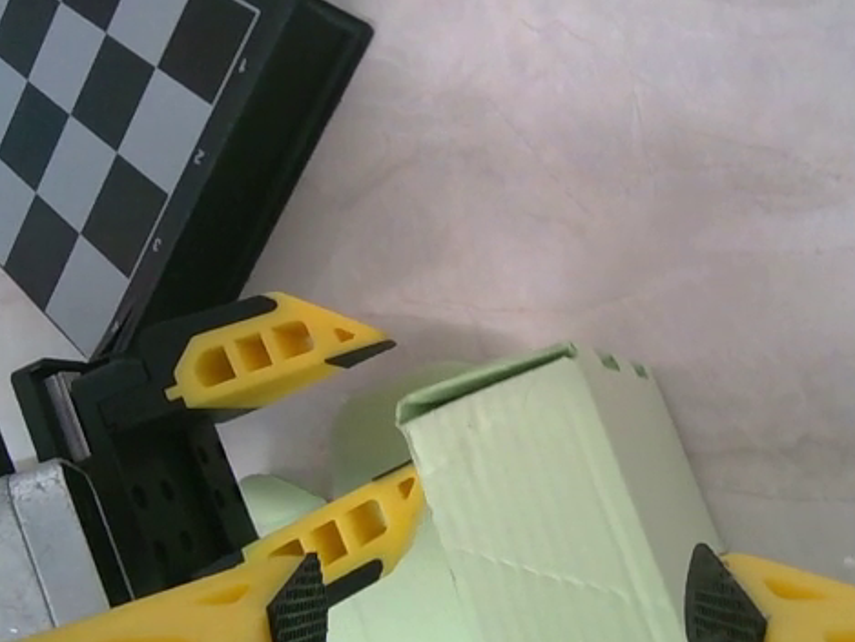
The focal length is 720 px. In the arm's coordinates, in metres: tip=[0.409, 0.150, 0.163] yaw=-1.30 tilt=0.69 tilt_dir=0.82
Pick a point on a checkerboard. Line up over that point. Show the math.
Checkerboard: pixel (108, 48)
Going straight down, the gripper lands at: (596, 539)
Error right in the picture ≈ -0.234 m
Error up in the picture ≈ 0.182 m
Picture right, in the arm's axes = (cos(yaw), sin(yaw)) = (cos(-1.30), sin(-1.30)) = (0.267, -0.964)
Picture up, in the arm's axes = (-sin(yaw), cos(yaw)) = (0.964, 0.267)
Move = error right × picture right + error up × picture up = -0.234 × (0.267, -0.964) + 0.182 × (0.964, 0.267) = (0.113, 0.274) m
Target = tip + move = (0.409, 0.150) + (0.113, 0.274) = (0.522, 0.424) m
Distance to move = √(0.113² + 0.274²) = 0.296 m
Lined up already (within 0.02 m)? 0.296 ≥ 0.02, so no
